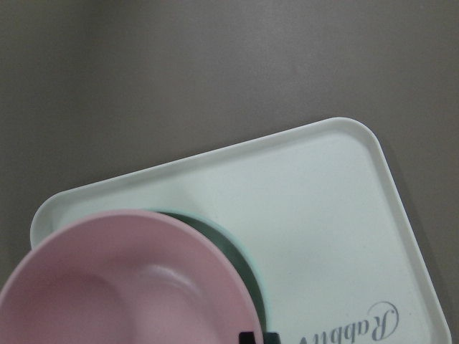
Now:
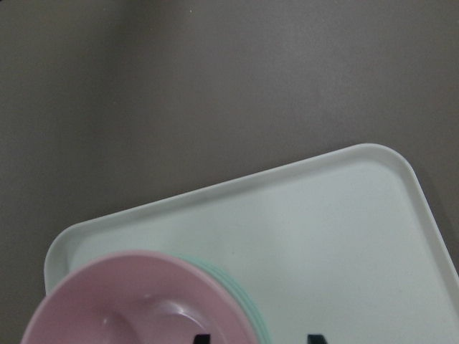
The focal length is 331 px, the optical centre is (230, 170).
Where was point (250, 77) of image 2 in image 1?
[232, 51]
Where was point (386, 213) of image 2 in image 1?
[354, 179]
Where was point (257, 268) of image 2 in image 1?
[239, 230]
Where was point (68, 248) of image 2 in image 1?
[56, 215]
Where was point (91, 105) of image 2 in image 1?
[72, 75]
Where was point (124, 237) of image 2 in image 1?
[112, 204]
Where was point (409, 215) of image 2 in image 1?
[374, 181]
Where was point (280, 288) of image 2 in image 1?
[260, 247]
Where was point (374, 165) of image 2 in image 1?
[344, 137]
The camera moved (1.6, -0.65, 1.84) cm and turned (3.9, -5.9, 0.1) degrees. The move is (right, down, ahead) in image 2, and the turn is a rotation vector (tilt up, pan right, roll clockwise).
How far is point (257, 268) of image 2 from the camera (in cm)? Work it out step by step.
Match in image 1: (239, 230)
Lens distortion: small
Corrected for the turn = (239, 230) rotated by (-3.9, 5.9, -0.1) degrees = (274, 254)
Disparity in x = 274 − 257 = 17 px
Pixels from centre = 274 − 230 = 44 px
Depth = (focal length × move right − pixels from centre × move ahead) / disparity = (331 × 1.6 − 44 × 1.84) / 17 = (529.6 − 80.96) / 17 = 448.64 / 17 = 26.4 cm
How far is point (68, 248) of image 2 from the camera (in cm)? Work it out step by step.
Match in image 1: (56, 215)
Lens distortion: small
Corrected for the turn = (56, 215) rotated by (-3.9, 5.9, -0.1) degrees = (96, 236)
Disparity in x = 96 − 68 = 28 px
Pixels from centre = 96 − 230 = -134 px
Depth = (focal length × move right − pixels from centre × move ahead) / disparity = (331 × 1.6 − (-134) × 1.84) / 28 = (529.6 − (-246.56)) / 28 = 776.16 / 28 = 27.7 cm
